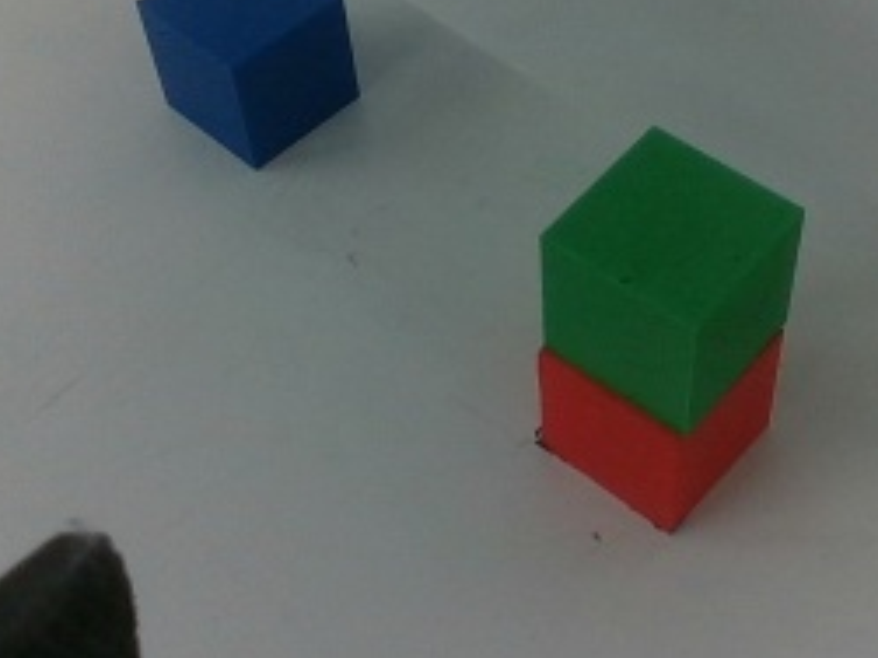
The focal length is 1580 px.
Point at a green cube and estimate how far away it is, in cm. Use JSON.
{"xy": [669, 250], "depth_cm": 39.9}
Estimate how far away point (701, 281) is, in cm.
39.3
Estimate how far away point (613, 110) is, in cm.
57.0
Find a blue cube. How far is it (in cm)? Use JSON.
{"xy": [243, 22], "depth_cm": 53.5}
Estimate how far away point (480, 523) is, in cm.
46.9
